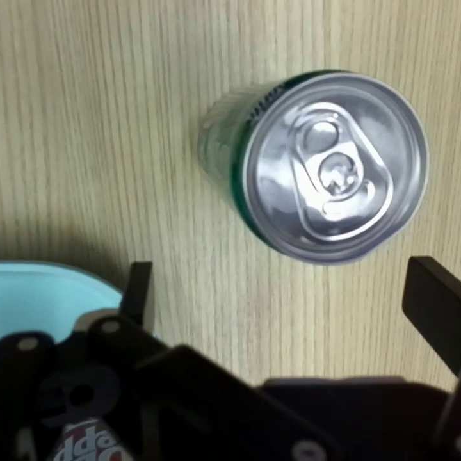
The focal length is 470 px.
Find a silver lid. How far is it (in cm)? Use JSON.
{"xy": [333, 171], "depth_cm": 13.5}
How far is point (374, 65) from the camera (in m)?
0.24
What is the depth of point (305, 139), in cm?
13.3
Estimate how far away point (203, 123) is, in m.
0.23
